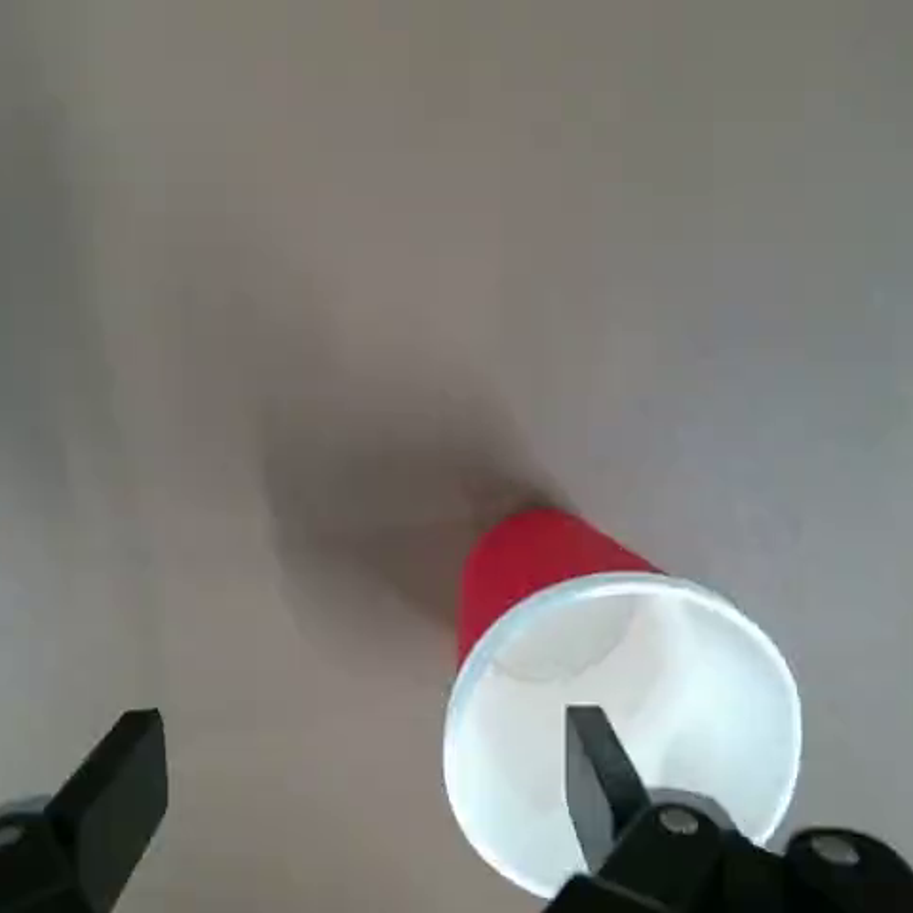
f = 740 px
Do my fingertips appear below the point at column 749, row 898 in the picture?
no
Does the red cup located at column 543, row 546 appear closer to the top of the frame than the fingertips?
yes
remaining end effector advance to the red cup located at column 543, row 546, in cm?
2.8
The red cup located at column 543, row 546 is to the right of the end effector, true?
yes
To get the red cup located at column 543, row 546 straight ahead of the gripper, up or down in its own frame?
up
